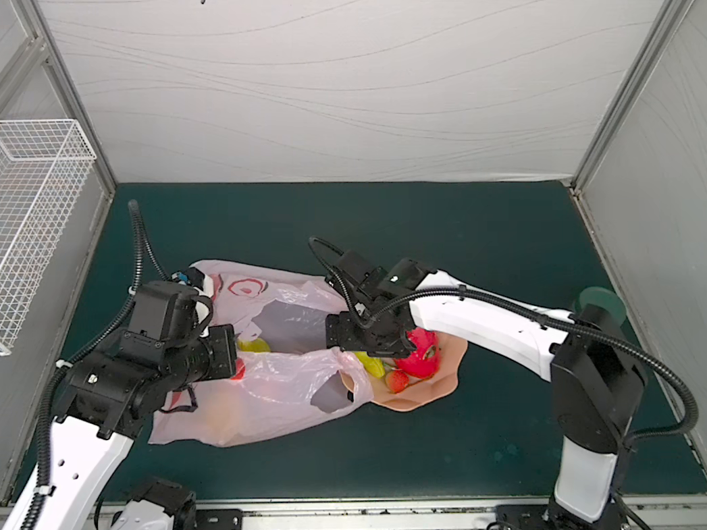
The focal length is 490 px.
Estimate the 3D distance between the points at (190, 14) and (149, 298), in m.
0.65
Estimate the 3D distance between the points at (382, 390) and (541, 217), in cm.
62.4
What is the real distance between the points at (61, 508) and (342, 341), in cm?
43.6
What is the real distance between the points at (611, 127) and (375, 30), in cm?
60.1
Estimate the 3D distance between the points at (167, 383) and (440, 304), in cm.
31.7
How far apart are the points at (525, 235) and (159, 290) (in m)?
0.90
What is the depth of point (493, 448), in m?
0.84
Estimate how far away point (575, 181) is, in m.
1.27
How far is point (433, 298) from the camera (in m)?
0.58
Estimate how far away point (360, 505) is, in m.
0.78
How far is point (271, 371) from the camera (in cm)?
71.7
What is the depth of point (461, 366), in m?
0.88
